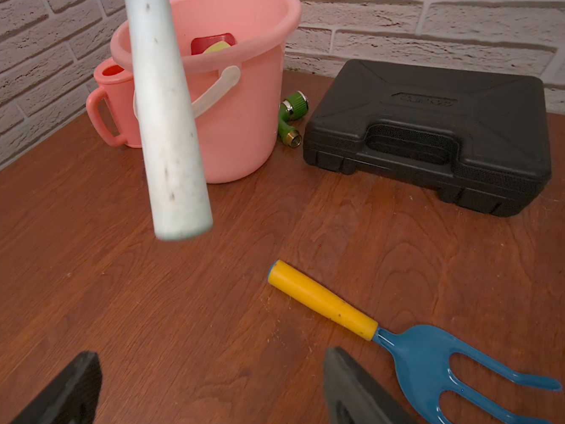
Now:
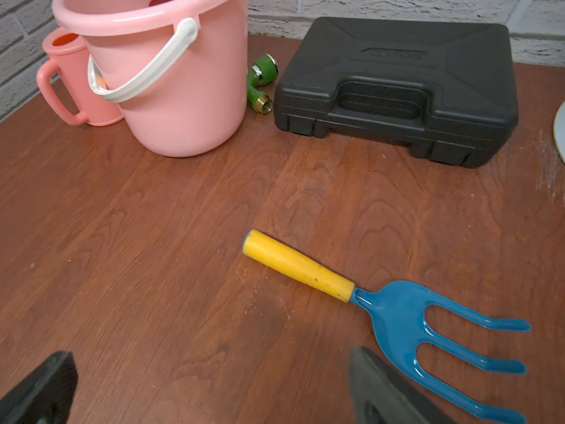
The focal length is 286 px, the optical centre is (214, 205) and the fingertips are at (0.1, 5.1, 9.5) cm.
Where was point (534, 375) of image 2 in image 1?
out of view
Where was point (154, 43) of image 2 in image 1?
[199, 84]
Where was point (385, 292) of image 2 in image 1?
[409, 335]
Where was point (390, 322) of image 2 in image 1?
[413, 366]
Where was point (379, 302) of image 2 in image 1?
[402, 344]
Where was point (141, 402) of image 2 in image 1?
[164, 417]
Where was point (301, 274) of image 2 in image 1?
[324, 309]
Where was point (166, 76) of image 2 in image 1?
[208, 114]
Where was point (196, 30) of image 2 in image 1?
[239, 76]
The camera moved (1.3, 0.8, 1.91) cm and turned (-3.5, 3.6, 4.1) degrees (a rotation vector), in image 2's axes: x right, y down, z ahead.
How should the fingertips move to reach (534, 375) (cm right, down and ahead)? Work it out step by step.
In image 1: out of view, so can't triangulate
Depth ≈ 20.2 cm
Right of the camera ≈ 22.7 cm
Down from the camera ≈ 11.2 cm
From the fingertips = (right, down, depth) − fingertips = (22.7, 11.2, 20.2) − (0.1, 5.1, 9.5) = (22.6, 6.1, 10.7) cm
Would the fingertips close on that exact spot? no
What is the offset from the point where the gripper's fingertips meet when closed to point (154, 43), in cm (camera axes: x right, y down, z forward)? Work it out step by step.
In image 1: (199, 84)
Lens distortion: small, but non-square pixels can throw off triangulation
Depth ≈ 26.2 cm
Right of the camera ≈ -5.5 cm
Down from the camera ≈ -13.9 cm
From the fingertips = (right, down, depth) − fingertips = (-5.5, -13.9, 26.2) − (0.1, 5.1, 9.5) = (-5.6, -19.0, 16.7) cm
Would the fingertips close on that exact spot? no
